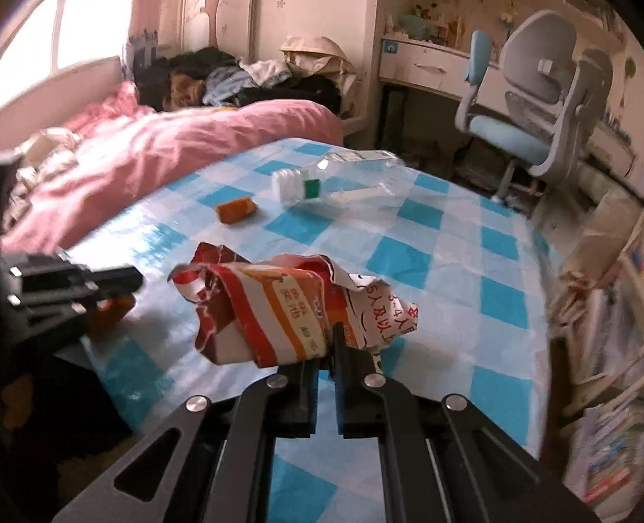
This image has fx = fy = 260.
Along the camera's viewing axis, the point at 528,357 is 15.1 cm out.
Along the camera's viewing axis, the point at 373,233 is 26.9 cm out.
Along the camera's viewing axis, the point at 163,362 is 14.0 cm out.
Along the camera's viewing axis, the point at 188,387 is 13.1 cm out.
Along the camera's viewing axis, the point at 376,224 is 28.3 cm out.
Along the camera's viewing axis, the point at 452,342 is 17.0 cm out.
